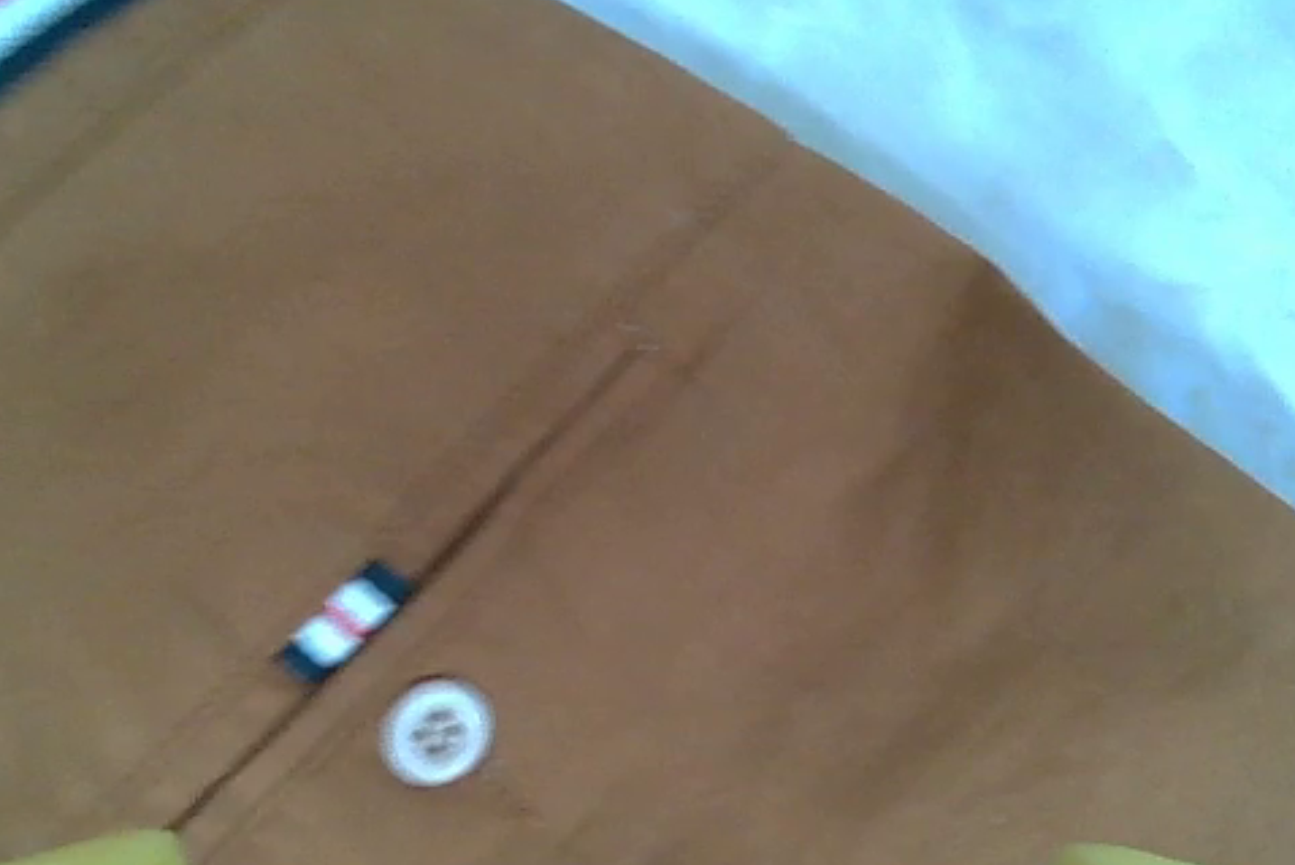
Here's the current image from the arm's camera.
The striped tag @ [342, 619] and the cloth @ [898, 521]: distance? Roughly is fine.

about 90 millimetres

What's the minimum gripper opening that fits around the small pale button? Roughly is fine.

about 16 millimetres

What distance is the cloth from the camera at? Roughly is fine.

about 175 millimetres

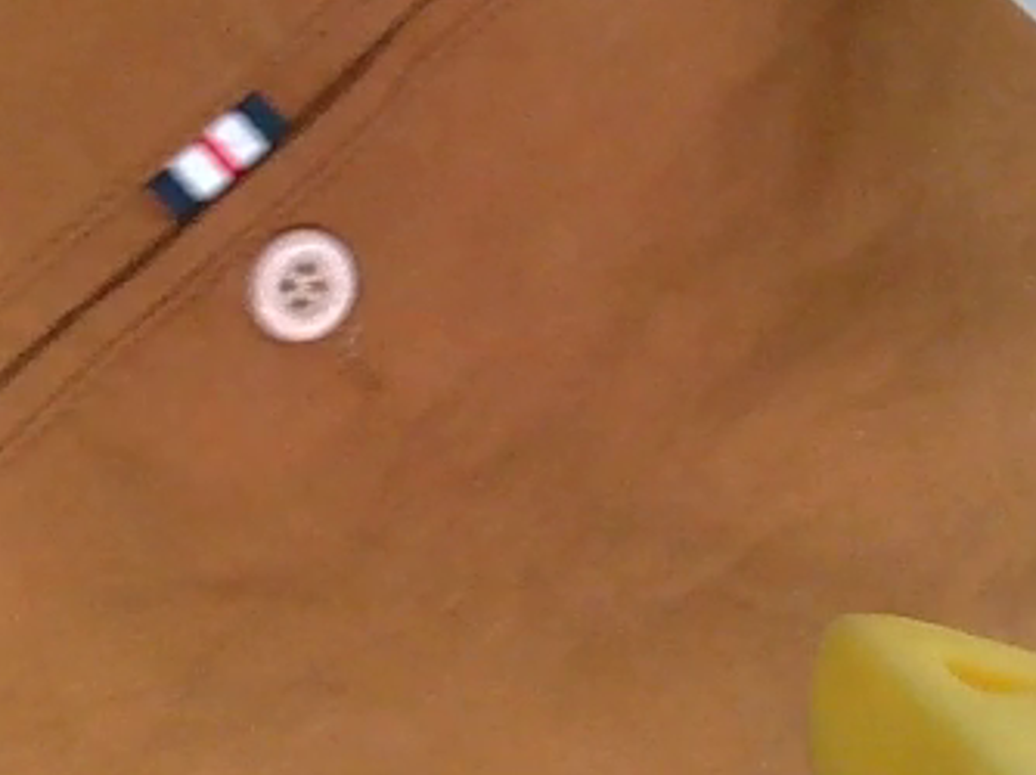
The narrow pocket slit @ [17, 367] and the small pale button @ [299, 286]: distance? Roughly is fine.

about 37 millimetres

What distance is the narrow pocket slit from the camera at? Roughly is fine.

about 149 millimetres

